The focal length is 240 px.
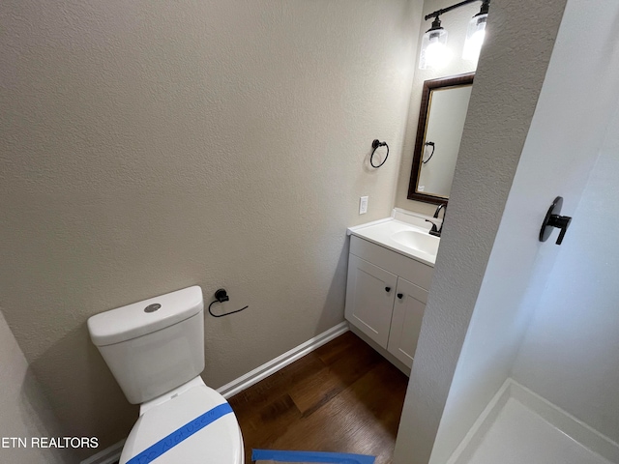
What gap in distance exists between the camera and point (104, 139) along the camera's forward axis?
2.63 feet

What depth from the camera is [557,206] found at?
81 centimetres

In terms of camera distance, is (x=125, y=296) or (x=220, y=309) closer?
(x=125, y=296)

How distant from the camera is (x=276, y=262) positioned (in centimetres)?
135

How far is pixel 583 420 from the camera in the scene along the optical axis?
119 cm

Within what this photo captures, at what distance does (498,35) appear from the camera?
470 millimetres

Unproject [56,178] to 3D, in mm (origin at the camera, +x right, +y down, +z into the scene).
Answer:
(-791, -168, 764)

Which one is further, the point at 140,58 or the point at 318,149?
the point at 318,149

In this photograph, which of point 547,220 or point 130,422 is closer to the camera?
point 547,220

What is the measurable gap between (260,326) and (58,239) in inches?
38.0

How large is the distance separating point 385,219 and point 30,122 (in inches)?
71.1

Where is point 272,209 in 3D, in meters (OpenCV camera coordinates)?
(-0.19, -0.12, 1.24)

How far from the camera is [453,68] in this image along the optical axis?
1415 mm

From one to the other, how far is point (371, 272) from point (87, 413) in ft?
4.90

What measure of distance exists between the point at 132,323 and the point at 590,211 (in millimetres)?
1905

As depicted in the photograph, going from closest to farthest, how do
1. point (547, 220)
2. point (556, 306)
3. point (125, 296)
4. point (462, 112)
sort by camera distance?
point (547, 220), point (125, 296), point (556, 306), point (462, 112)

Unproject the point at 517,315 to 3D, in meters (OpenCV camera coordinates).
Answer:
(0.88, 0.35, 1.04)

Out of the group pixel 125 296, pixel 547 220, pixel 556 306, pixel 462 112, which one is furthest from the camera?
pixel 462 112

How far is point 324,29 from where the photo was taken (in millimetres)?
1146

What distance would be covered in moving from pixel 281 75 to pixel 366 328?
1.57 m

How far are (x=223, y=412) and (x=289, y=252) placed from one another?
76cm

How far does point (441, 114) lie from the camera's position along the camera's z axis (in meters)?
1.52

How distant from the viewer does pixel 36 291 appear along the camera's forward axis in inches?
32.0
